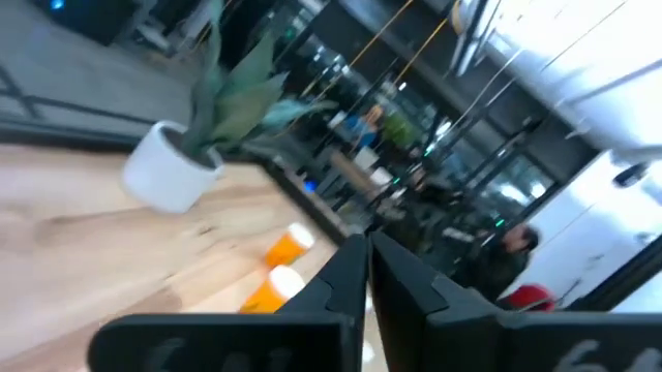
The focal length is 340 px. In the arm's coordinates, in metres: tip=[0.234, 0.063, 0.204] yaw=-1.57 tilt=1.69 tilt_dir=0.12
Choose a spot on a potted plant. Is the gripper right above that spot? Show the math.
Potted plant: pixel (173, 166)
Spot straight below the gripper: below the picture
Gap right in the picture ≈ -0.139 m
Gap up in the picture ≈ 0.282 m
Picture right, in the arm's axes = (cos(yaw), sin(yaw)) = (cos(-1.57), sin(-1.57)) = (0.001, -1.000)
Picture up, in the arm's axes = (-sin(yaw), cos(yaw)) = (1.000, 0.001)
Move = gap right · picture right + gap up · picture up = -0.139 · (0.001, -1.000) + 0.282 · (1.000, 0.001) = (0.282, 0.139) m
Target = tip + move = (0.234, 0.063) + (0.282, 0.139) = (0.516, 0.202) m
Distance to move = √(0.282² + 0.139²) = 0.314 m
Lined up (within 0.02 m)? 0.314 ≥ 0.02, so no
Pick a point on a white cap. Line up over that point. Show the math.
White cap: pixel (286, 279)
Spot straight below the gripper: below the picture
Gap right in the picture ≈ 0.042 m
Gap up in the picture ≈ 0.244 m
Picture right, in the arm's axes = (cos(yaw), sin(yaw)) = (cos(-1.57), sin(-1.57)) = (0.001, -1.000)
Picture up, in the arm's axes = (-sin(yaw), cos(yaw)) = (1.000, 0.001)
Move = gap right · picture right + gap up · picture up = 0.042 · (0.001, -1.000) + 0.244 · (1.000, 0.001) = (0.244, -0.042) m
Target = tip + move = (0.234, 0.063) + (0.244, -0.042) = (0.478, 0.021) m
Distance to move = √(0.244² + (-0.042)²) = 0.248 m
Lined up before the move (within 0.02 m)? 0.248 ≥ 0.02, so no
